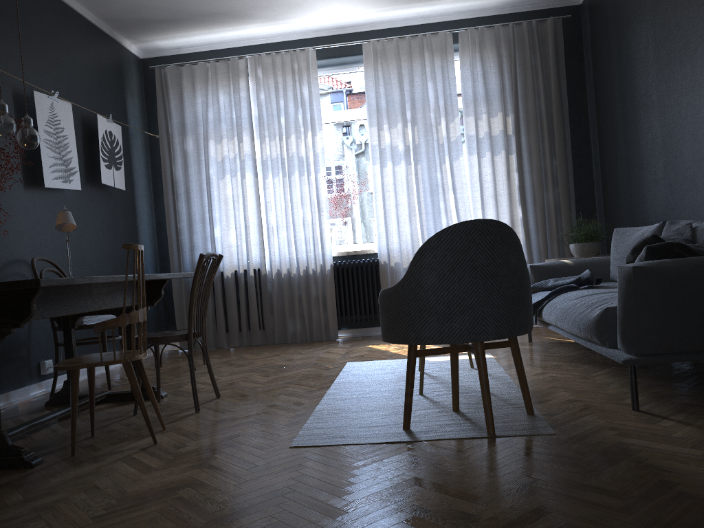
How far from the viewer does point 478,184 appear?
18.5 feet

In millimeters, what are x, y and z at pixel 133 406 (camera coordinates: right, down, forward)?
(-1218, 742, 3401)

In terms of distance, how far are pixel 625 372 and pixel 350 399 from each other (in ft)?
4.80

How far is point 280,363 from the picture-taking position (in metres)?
4.59

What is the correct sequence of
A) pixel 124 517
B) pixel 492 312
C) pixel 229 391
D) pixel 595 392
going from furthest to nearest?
pixel 229 391
pixel 595 392
pixel 492 312
pixel 124 517

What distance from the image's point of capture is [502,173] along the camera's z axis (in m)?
5.59

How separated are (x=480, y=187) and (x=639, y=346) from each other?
333 cm

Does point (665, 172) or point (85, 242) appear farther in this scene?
point (85, 242)

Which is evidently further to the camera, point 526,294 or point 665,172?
point 665,172

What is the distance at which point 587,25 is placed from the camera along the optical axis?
18.2ft

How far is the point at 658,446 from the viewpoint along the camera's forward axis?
2007 millimetres

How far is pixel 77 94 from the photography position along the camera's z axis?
4885mm

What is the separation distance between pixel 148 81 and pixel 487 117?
337cm

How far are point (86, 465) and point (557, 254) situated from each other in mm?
4390

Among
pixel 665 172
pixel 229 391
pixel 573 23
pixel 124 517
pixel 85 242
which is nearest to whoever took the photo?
pixel 124 517

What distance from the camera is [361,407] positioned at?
115 inches

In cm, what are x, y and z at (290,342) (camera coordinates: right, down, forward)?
(-59, 66, 581)

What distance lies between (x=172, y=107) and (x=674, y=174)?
174 inches

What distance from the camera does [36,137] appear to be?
3.17 metres

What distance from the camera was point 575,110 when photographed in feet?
18.7

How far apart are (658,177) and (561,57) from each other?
6.12ft

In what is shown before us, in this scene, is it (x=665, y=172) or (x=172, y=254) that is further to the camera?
(x=172, y=254)

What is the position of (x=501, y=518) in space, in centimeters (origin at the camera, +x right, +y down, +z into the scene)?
(38, 63, 156)
